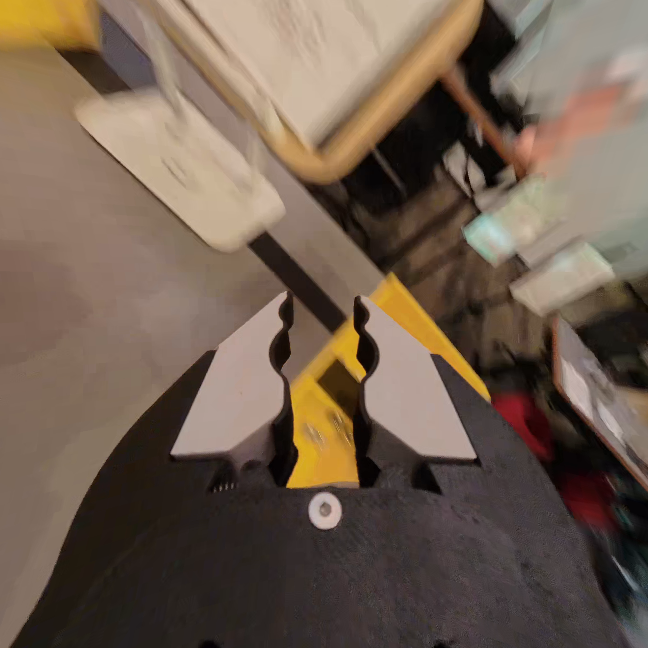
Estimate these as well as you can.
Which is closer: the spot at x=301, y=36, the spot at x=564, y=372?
The spot at x=301, y=36
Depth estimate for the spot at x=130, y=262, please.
30.8 centimetres
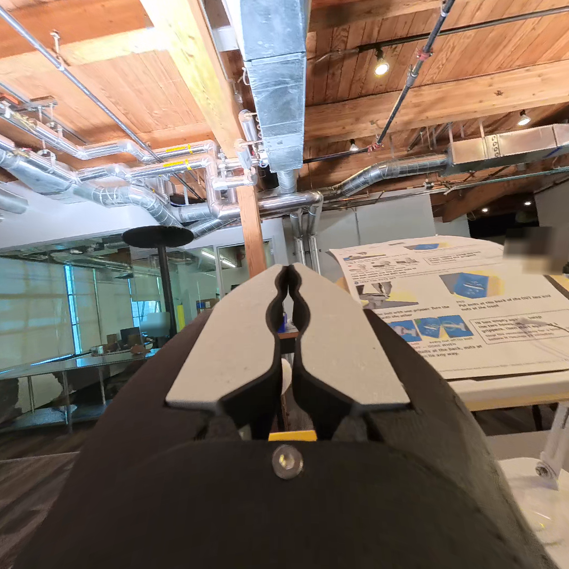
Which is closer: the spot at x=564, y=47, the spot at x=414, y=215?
The spot at x=564, y=47
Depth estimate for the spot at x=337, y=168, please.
392.0 centimetres
